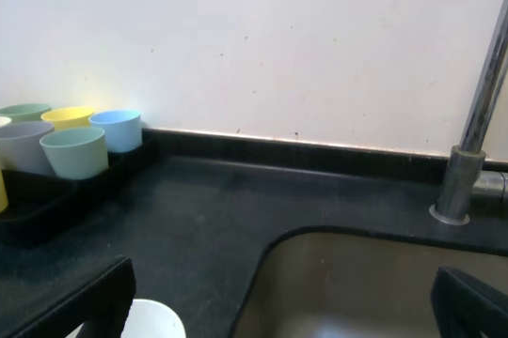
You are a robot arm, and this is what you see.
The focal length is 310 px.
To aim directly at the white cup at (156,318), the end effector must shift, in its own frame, down.
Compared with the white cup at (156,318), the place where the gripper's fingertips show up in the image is higher.
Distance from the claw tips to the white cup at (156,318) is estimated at 11.9 centimetres.
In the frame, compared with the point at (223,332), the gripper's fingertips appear higher.
